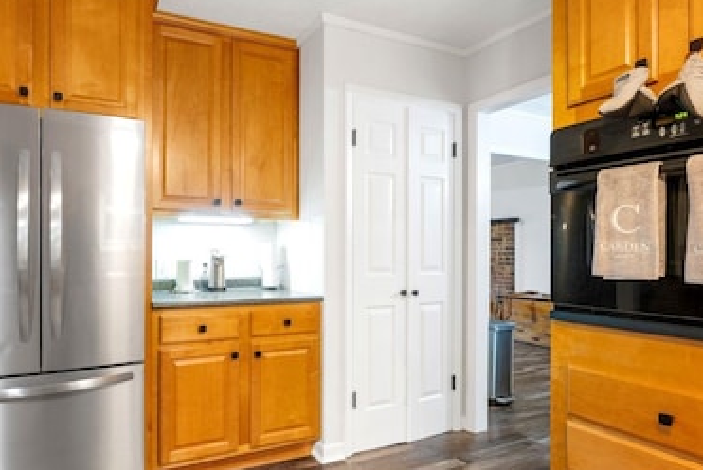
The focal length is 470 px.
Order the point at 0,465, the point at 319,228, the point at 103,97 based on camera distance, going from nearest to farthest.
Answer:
the point at 0,465
the point at 103,97
the point at 319,228

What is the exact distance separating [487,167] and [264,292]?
1761 mm

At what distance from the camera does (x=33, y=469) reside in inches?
65.9

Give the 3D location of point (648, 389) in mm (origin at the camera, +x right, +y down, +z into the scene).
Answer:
(951, 520, 1720)

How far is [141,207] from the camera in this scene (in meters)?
2.01

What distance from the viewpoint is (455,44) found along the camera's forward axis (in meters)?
3.26

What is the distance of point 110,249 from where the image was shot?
192cm

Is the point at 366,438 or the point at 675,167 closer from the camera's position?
the point at 675,167

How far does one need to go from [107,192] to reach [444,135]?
85.9 inches

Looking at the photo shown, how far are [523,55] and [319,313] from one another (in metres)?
1.92

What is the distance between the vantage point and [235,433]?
2404 mm

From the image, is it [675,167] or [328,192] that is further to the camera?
[328,192]

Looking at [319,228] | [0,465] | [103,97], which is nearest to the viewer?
[0,465]

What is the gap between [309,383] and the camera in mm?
2662

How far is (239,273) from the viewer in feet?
10.3

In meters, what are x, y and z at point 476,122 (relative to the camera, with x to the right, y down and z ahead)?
(0.77, -0.72, 3.34)

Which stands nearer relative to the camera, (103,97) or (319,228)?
(103,97)

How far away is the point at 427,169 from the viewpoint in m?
3.19

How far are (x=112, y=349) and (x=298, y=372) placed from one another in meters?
1.07

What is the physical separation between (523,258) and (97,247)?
6.39 metres

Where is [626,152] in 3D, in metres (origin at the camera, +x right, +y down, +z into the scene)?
(0.89, -0.27, 1.81)

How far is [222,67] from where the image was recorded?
110 inches

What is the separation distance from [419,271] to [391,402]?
2.77 ft
